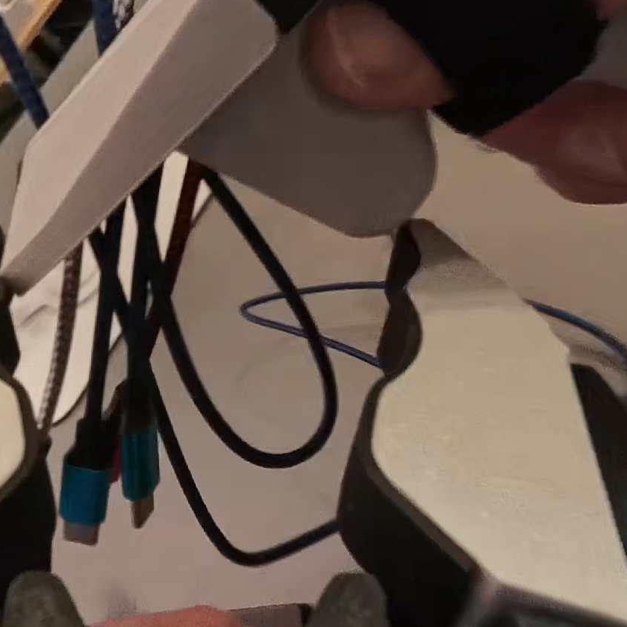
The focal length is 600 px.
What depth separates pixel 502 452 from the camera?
0.080 m

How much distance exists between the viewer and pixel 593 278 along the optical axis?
11.22 inches

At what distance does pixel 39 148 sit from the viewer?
0.090m

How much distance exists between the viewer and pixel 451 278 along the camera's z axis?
109mm

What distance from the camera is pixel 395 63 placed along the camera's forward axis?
3.37 inches

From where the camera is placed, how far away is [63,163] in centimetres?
8.7

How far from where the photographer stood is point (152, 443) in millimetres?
122

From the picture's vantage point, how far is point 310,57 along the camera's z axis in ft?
0.296
